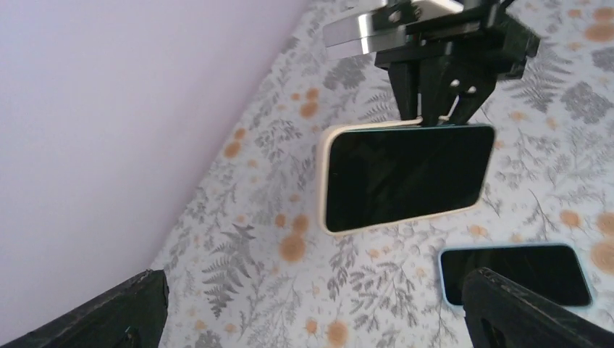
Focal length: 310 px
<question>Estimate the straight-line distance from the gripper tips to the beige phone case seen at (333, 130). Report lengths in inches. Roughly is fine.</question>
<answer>about 5 inches</answer>
